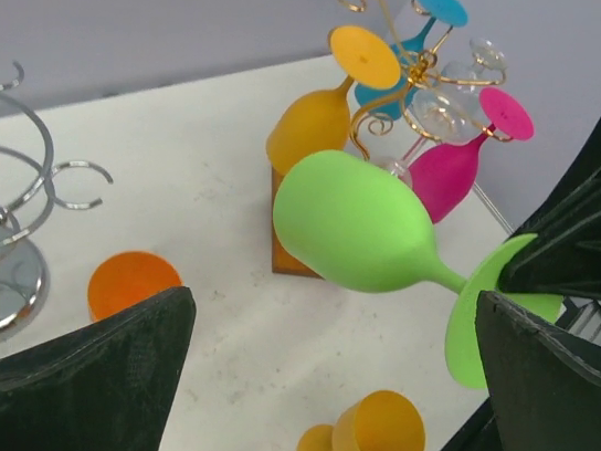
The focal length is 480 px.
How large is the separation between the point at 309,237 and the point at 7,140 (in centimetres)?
55.7

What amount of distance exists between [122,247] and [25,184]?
5.56 inches

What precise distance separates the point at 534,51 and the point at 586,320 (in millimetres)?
531

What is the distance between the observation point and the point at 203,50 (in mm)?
799

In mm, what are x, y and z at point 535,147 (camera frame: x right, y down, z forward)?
(465, -155, 907)

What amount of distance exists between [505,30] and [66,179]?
0.788 metres

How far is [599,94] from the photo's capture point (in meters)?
0.787

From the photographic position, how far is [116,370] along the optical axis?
4.11 inches

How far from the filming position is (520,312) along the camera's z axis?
11.2cm

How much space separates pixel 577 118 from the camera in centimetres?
82.9

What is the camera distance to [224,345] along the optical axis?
62.4 centimetres

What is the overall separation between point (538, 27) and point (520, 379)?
2.985 feet

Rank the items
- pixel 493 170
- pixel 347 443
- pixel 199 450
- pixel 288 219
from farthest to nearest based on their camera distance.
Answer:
pixel 493 170 → pixel 199 450 → pixel 347 443 → pixel 288 219

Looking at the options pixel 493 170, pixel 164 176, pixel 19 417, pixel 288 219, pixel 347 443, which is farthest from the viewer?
pixel 493 170

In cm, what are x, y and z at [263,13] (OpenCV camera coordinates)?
(-5.8, -34.6, 80.6)

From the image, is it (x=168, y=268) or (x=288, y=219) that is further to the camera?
(x=168, y=268)

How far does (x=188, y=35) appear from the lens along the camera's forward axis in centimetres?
75.5

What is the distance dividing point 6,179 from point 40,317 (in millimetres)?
190

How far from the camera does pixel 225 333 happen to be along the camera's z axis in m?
0.633

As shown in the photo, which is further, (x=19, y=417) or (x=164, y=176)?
(x=164, y=176)

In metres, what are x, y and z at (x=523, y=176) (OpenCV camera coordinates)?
(0.460, -0.102, 0.946)

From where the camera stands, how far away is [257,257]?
2.320 feet

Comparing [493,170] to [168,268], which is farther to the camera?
[493,170]
